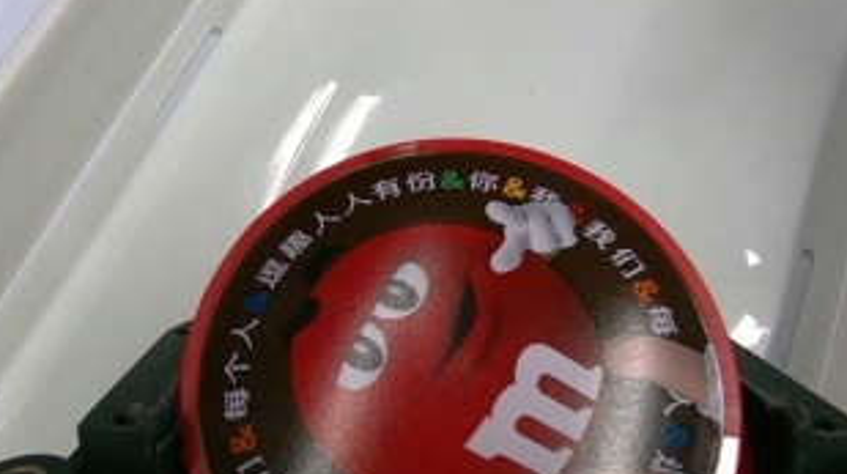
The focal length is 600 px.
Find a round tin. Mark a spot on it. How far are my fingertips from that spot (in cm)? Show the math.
Where the fingertips would meet: pixel (437, 354), depth ≈ 11.4 cm
Round tin: pixel (461, 406), depth ≈ 7.1 cm
Ahead = object depth - fingertip depth = 7.1 - 11.4 = -4.3 cm
Right of the fingertips ≈ -0.1 cm
Down from the fingertips ≈ 0.3 cm
Distance = sqrt(ahead^2 + right^2 + down^2) = sqrt((-4.3)^2 + (-0.1)^2 + 0.3^2) = 4.3 cm
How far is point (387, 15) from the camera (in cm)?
18.0
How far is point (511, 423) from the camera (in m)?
0.070
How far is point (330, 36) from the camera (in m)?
0.178
